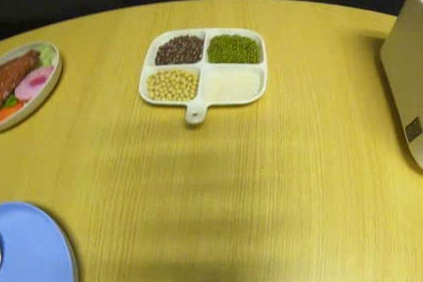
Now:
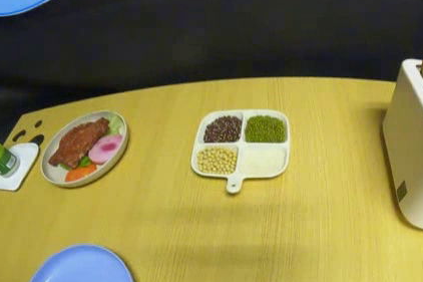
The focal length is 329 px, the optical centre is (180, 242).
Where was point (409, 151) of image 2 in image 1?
[419, 88]
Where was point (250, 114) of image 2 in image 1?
[213, 34]
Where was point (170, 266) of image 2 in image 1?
[118, 220]
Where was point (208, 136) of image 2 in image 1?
[161, 59]
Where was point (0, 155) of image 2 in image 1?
out of view
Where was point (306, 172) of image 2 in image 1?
[288, 100]
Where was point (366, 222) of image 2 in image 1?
[368, 165]
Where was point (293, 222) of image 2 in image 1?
[274, 161]
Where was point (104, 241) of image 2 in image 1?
[34, 194]
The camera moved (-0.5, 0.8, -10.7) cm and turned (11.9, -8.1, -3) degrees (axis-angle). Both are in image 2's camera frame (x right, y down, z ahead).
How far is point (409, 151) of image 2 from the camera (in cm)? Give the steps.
Match in image 1: (419, 88)
Lens distortion: too large to triangulate
Estimated depth ≈ 31.5 cm
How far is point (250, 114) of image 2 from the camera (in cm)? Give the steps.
Match in image 1: (213, 34)
Lens distortion: too large to triangulate
Estimated depth ≈ 53.7 cm
